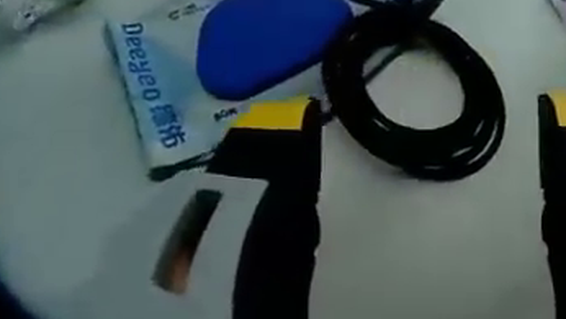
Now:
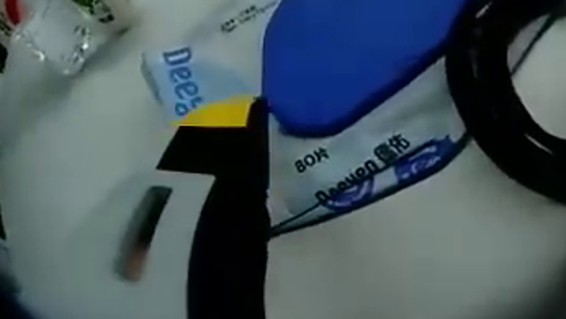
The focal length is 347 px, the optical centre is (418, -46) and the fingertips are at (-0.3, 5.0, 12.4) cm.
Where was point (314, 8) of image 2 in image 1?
[240, 14]
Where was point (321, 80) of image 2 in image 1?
[238, 62]
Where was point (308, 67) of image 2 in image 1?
[230, 52]
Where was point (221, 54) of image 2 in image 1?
[166, 34]
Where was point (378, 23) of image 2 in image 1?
[281, 32]
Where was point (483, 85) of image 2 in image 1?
[345, 80]
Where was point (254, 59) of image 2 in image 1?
[192, 42]
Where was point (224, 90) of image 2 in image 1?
[168, 60]
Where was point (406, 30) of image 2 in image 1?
[297, 39]
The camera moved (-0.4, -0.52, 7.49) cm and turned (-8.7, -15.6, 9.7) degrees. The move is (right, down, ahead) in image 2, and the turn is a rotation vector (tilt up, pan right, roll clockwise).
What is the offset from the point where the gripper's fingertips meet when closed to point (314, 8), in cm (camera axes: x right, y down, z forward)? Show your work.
Same point in image 1: (240, 14)
Lens distortion: too large to triangulate
Estimated depth ≈ 15.7 cm
Right of the camera ≈ -4.9 cm
Down from the camera ≈ 2.6 cm
Offset = (right, down, depth) − fingertips = (-4.9, 2.6, 15.7) − (-0.3, 5.0, 12.4) = (-4.6, -2.4, 3.3) cm
Would the fingertips close on that exact spot? no
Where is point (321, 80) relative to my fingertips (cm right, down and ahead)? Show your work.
Same point in image 1: (238, 62)
Lens distortion: too large to triangulate
Estimated depth ≈ 13.3 cm
Right of the camera ≈ -4.0 cm
Down from the camera ≈ 5.2 cm
Offset = (right, down, depth) − fingertips = (-4.0, 5.2, 13.3) − (-0.3, 5.0, 12.4) = (-3.7, 0.2, 0.9) cm
Would the fingertips close on that exact spot? maybe
